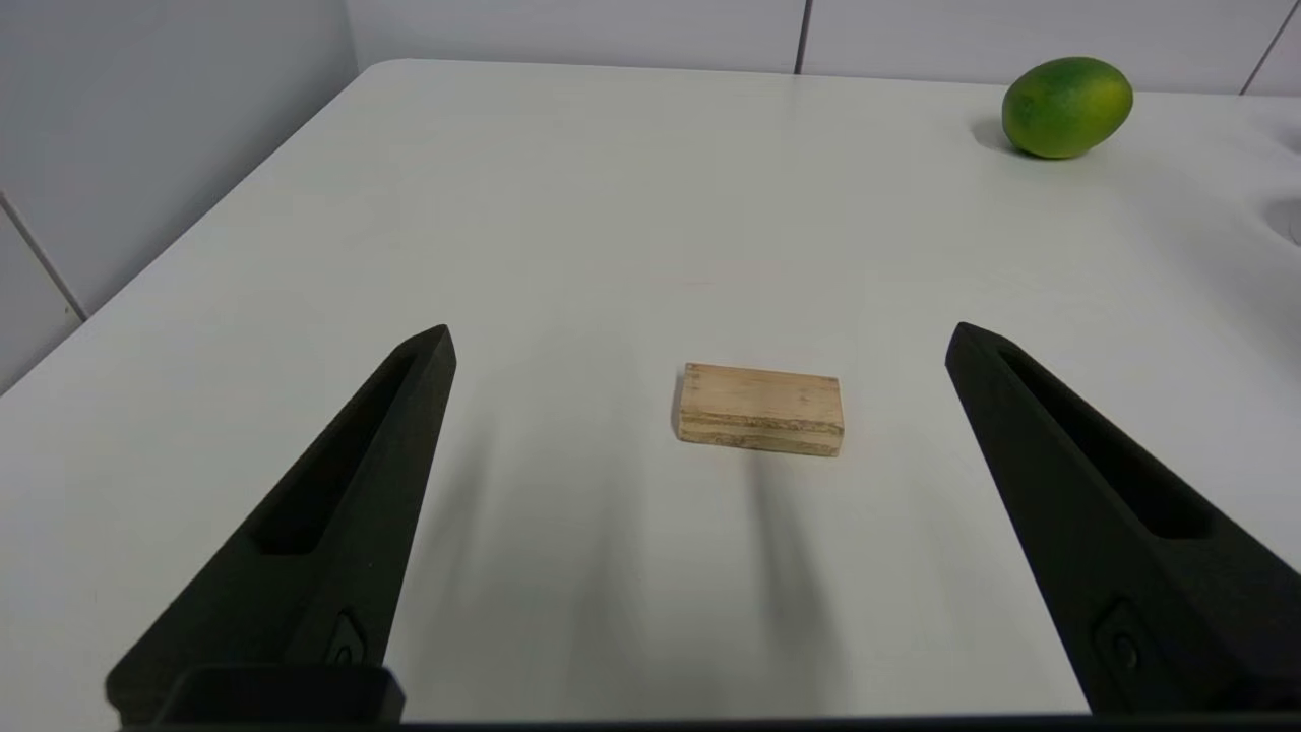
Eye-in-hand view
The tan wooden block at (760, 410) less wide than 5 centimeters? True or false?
true
